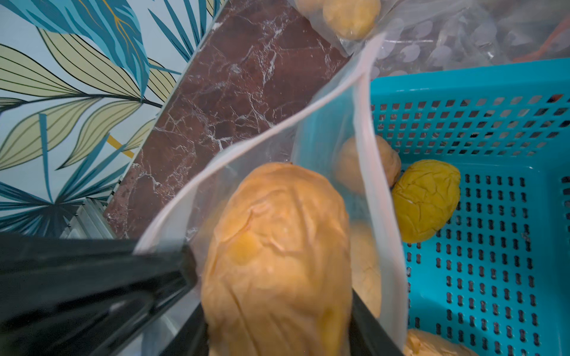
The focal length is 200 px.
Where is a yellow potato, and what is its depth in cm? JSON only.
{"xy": [426, 193], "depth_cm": 19.6}
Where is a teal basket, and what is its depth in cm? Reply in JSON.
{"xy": [485, 120], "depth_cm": 18.1}
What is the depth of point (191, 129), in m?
0.421
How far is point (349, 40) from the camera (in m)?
0.299
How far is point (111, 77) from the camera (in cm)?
44.0
